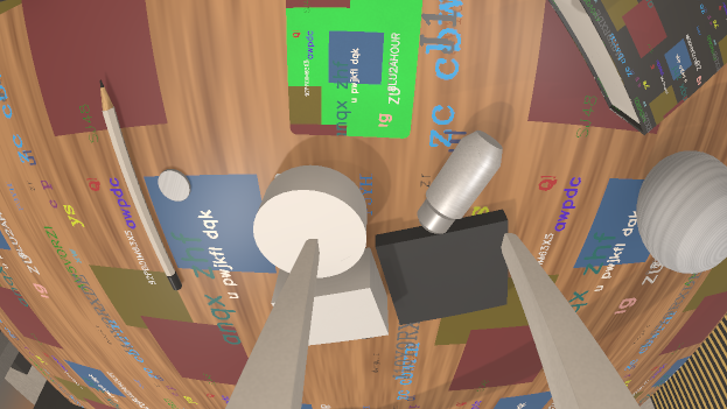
Prompt: What is the depth value of the plug at (460,181) in centimeters?
Response: 15.5

Prompt: Which of the two, the coin at (174,184) or the card at (352,62), is further from the camera?
Response: coin

Prompt: What's the 3D distance the tile at (446,268) to the block at (347,303) in centimeters?
Response: 5.8

Prompt: I want the one farther from the camera, the surface at (217,375) or the tile at (446,268).
Response: surface at (217,375)

Prompt: So how far is the coin at (174,184) from the surface at (216,202) in centimeters?
Response: 2.5

Prompt: Next, the distance between the ball at (689,212) and the plug at (460,181). [centimeters]
Response: 11.5

Prompt: Could you tell me how far apart the cylinder at (312,214) and the card at (352,62) really are in centimeters?
Response: 6.9

Prompt: What depth would a depth sensor at the camera report for the ball at (689,212) in centimeters?
Response: 12.6

